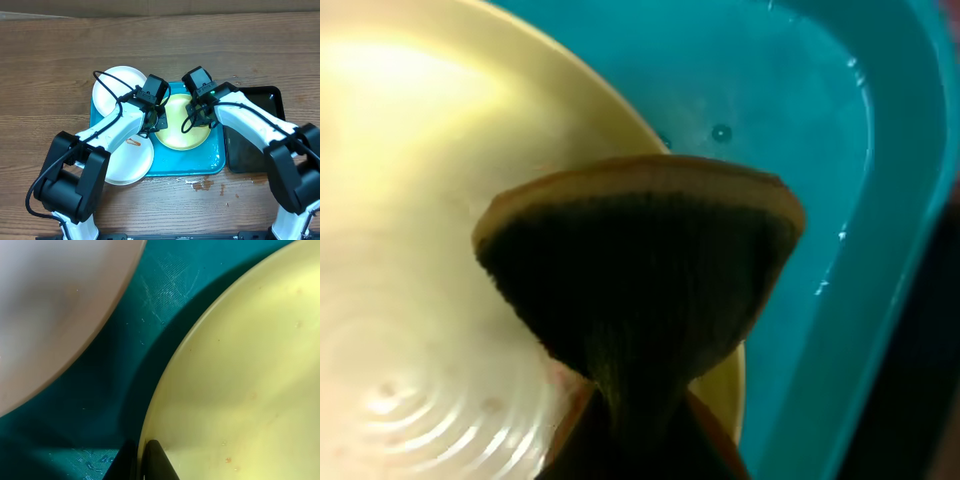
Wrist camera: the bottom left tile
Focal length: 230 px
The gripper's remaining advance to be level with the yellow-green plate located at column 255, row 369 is 2.0 centimeters.
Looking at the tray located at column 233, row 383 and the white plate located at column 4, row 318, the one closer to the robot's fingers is the tray.
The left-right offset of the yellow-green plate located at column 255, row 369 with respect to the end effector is 5.0 centimeters right.
